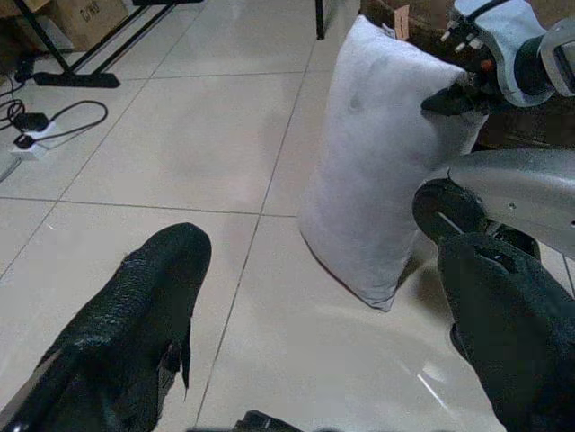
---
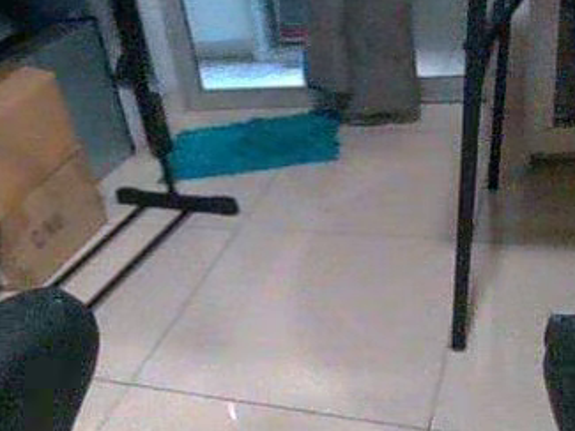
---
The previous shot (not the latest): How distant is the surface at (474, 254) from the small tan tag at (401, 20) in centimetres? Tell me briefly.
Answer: roughly 52.8 cm
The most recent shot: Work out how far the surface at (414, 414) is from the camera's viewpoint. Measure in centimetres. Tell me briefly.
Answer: Maybe 108.9 cm.
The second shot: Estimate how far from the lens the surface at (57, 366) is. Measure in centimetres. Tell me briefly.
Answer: About 7.7 cm from the camera.
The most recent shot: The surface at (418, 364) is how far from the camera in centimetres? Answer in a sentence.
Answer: Its depth is about 117.4 cm.
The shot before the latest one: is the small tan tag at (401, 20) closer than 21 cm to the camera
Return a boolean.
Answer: False
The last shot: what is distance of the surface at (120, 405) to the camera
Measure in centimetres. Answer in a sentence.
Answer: The depth is 118.5 cm.
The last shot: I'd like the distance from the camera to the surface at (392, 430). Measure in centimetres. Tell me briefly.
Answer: Estimated at 106.8 cm.
